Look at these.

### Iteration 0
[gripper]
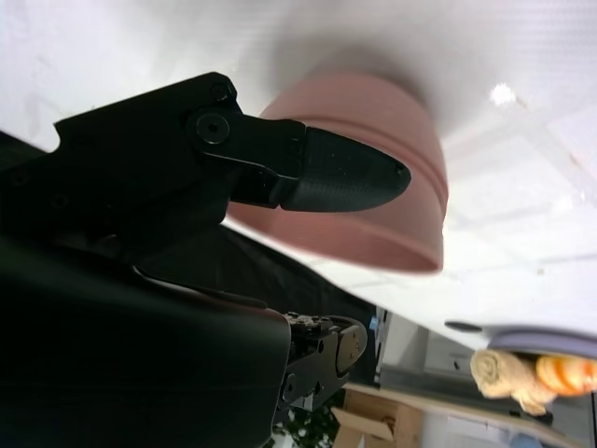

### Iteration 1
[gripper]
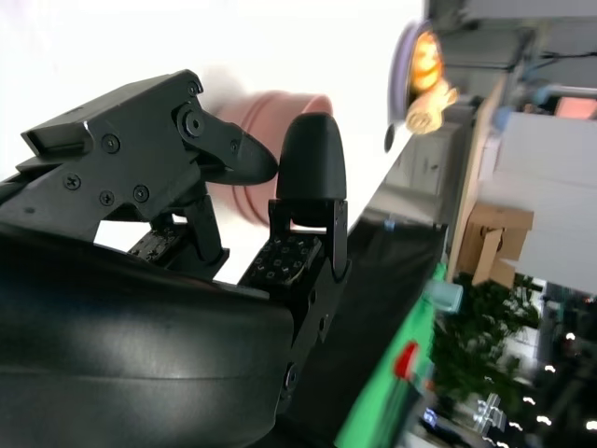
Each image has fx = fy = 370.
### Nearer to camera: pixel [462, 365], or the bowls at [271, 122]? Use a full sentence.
Between pixel [462, 365] and the bowls at [271, 122], the lens is nearest to the bowls at [271, 122].

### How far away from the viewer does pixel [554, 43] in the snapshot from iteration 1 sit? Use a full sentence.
The camera is separated from pixel [554, 43] in the snapshot from iteration 1 by 2.832 meters.

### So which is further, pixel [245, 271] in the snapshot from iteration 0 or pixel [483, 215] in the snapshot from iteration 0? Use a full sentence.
Between pixel [245, 271] in the snapshot from iteration 0 and pixel [483, 215] in the snapshot from iteration 0, the object deeper in the scene is pixel [245, 271] in the snapshot from iteration 0.

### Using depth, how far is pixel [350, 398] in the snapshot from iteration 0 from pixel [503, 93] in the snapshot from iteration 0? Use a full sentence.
The 3D distance between pixel [350, 398] in the snapshot from iteration 0 and pixel [503, 93] in the snapshot from iteration 0 comes to 2.080 meters.

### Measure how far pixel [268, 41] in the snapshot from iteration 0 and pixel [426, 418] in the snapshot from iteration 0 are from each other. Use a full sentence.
From pixel [268, 41] in the snapshot from iteration 0 to pixel [426, 418] in the snapshot from iteration 0 it is 2.116 meters.

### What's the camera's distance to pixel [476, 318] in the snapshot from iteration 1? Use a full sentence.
The depth of pixel [476, 318] in the snapshot from iteration 1 is 3.555 meters.

